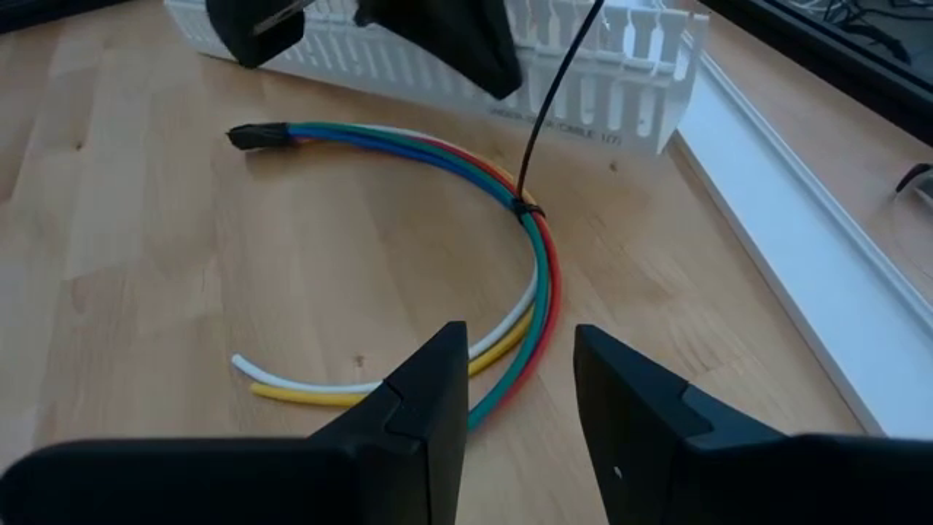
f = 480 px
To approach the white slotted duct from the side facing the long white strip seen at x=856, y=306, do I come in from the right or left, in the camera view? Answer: right
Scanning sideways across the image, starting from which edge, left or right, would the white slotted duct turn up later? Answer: left
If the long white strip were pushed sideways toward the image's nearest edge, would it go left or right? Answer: right
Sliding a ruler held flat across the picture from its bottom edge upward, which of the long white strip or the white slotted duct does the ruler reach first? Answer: the long white strip
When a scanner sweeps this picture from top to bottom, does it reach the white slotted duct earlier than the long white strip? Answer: yes
